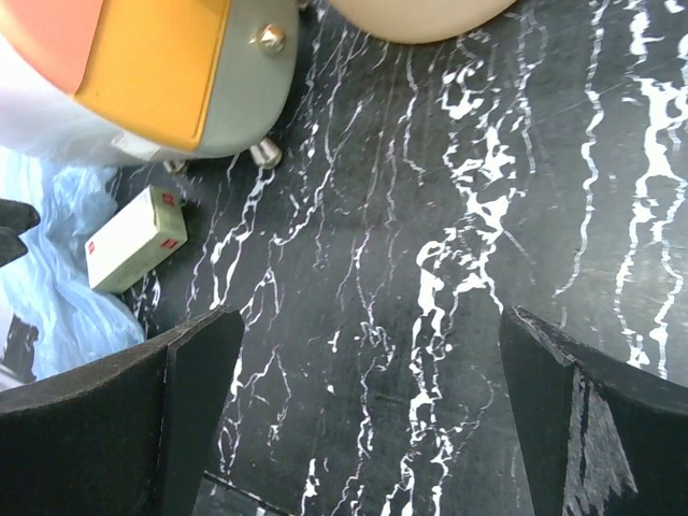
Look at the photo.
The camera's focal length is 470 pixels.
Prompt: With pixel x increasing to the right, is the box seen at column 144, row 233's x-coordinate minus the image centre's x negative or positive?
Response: Negative

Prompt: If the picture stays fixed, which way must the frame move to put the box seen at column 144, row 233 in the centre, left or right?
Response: Left

